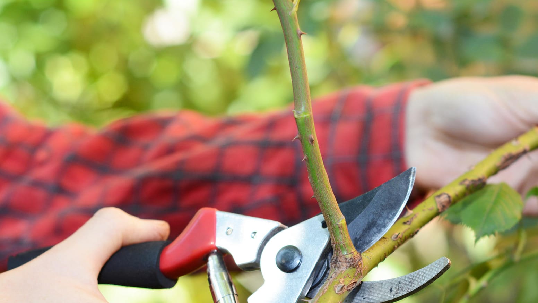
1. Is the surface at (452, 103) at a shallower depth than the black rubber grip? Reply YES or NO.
NO.
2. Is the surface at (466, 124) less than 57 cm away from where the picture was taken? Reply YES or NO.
YES.
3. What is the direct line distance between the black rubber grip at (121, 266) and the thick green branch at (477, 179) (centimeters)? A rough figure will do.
Approx. 16 cm.
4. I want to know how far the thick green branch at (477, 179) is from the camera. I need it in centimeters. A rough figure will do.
Approx. 27 cm.
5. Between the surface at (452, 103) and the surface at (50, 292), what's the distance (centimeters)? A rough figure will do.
Approx. 25 cm.
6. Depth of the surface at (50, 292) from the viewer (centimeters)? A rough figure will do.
Approx. 24 cm.
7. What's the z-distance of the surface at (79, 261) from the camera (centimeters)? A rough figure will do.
Approx. 25 cm.
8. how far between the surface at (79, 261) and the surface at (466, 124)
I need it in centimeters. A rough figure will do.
Approx. 24 cm.
